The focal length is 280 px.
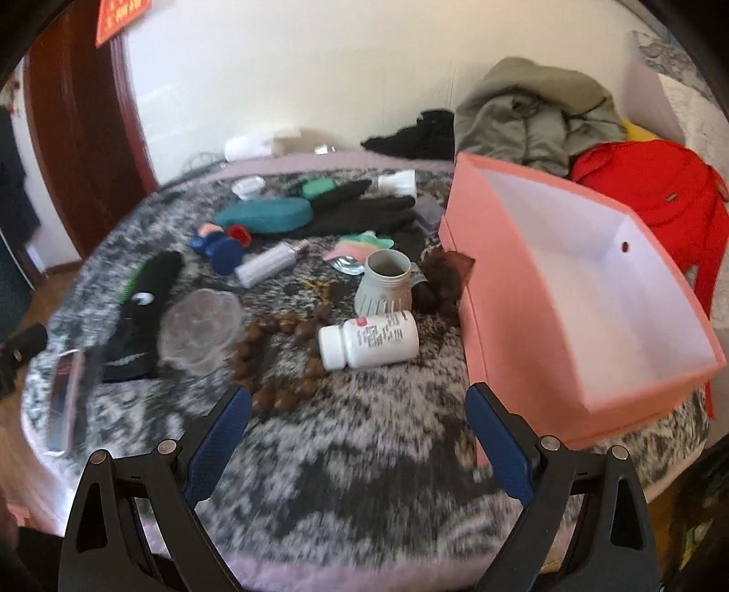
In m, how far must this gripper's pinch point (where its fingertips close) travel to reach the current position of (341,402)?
0.110

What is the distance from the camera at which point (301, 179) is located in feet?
1.706

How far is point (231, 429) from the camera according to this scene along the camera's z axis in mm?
89

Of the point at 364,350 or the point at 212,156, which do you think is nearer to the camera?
the point at 364,350

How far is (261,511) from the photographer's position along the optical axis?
0.544 feet

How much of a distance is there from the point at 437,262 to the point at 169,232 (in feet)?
1.539

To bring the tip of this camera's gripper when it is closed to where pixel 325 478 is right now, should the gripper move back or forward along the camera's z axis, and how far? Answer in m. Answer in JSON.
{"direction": "forward", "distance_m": 0.058}

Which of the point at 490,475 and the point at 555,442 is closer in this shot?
the point at 555,442

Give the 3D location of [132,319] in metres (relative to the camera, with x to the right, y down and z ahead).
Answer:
(-0.263, 0.012, 0.249)

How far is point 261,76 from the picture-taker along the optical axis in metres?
0.547

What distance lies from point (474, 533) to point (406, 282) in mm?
226

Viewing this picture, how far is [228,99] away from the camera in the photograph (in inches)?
23.20

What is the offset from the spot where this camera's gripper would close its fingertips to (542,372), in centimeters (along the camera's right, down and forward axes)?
(10.4, -0.1, 0.4)

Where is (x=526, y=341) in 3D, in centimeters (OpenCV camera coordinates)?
(10.7, 2.0, 15.5)

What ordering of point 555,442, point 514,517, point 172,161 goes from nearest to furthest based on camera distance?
point 555,442 → point 514,517 → point 172,161

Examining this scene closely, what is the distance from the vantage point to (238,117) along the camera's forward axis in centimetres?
63.8

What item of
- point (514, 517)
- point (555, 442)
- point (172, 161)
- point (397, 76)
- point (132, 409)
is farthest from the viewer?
point (172, 161)

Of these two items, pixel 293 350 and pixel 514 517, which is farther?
pixel 293 350

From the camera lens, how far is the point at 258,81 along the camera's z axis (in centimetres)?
55.6

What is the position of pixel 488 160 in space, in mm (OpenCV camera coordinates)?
(161, -185, 287)

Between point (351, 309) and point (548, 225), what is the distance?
32.5 cm

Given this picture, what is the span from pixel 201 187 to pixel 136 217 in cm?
18.3

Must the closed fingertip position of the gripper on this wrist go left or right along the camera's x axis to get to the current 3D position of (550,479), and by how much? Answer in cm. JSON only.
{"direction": "right", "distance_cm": 5.1}

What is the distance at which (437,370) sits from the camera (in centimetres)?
24.9

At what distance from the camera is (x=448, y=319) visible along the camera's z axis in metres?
0.287

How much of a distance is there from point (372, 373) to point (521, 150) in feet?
1.609

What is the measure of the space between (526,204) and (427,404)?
1.001 feet
